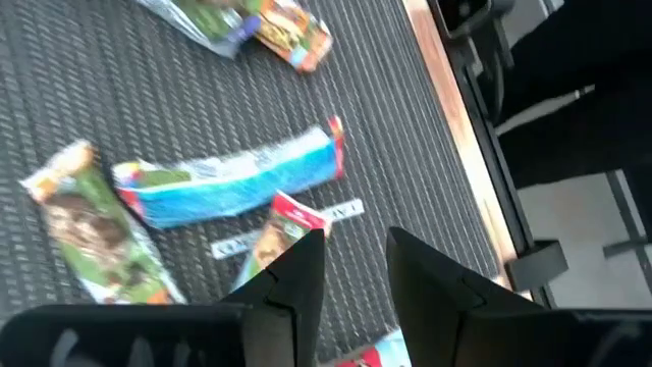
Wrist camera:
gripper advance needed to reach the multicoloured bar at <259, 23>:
143mm
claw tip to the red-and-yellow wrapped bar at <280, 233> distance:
87mm
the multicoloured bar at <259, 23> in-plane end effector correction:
Left: 56mm / up: 82mm
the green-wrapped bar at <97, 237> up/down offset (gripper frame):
Down: 23mm
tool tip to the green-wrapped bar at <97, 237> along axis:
47mm
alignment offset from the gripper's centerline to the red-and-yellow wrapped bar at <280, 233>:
Left: 37mm / down: 34mm
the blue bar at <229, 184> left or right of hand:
Left
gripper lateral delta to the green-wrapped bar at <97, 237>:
Left: 125mm
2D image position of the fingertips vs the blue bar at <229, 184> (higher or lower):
Lower
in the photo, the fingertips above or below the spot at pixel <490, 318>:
Above
